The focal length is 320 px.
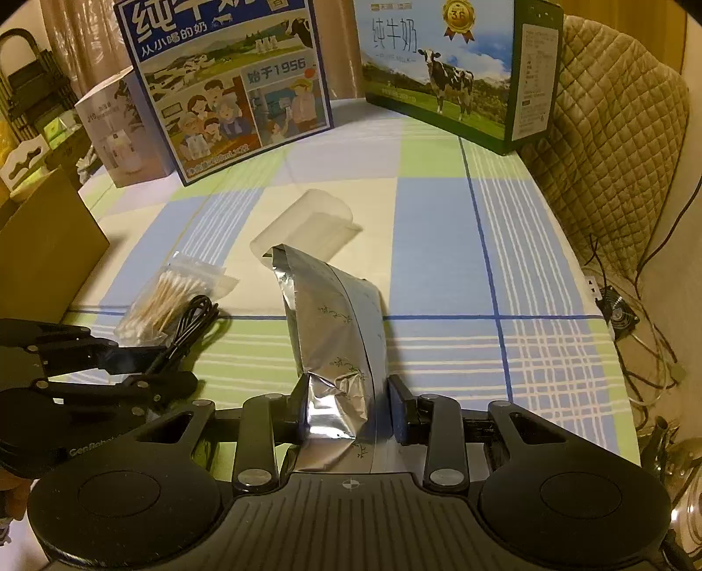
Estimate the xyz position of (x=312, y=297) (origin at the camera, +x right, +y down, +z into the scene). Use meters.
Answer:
(-0.015, -0.002, 0.126)

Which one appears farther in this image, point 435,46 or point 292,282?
point 435,46

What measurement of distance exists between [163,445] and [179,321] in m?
0.191

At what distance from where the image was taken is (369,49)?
0.386 m

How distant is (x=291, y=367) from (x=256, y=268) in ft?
0.331

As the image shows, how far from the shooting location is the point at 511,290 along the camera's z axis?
0.721 feet

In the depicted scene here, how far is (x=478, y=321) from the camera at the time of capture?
0.684 ft

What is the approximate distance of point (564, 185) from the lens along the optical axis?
48.3cm

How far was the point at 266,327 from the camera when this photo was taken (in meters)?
0.229

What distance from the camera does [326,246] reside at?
0.270 metres

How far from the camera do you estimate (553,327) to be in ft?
0.643

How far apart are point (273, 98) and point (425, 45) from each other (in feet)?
0.674

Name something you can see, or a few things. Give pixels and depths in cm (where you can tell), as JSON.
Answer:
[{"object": "cardboard box", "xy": [39, 245]}, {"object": "foil pouch", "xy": [333, 325], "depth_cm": 12.2}]

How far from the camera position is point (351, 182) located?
0.325 meters

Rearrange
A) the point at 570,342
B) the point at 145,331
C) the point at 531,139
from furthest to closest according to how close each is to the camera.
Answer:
1. the point at 531,139
2. the point at 145,331
3. the point at 570,342

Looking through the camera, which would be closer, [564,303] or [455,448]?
[455,448]

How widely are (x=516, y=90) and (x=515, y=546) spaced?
38.7 centimetres

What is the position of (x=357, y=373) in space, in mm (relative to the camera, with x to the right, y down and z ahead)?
(3, 25, 115)
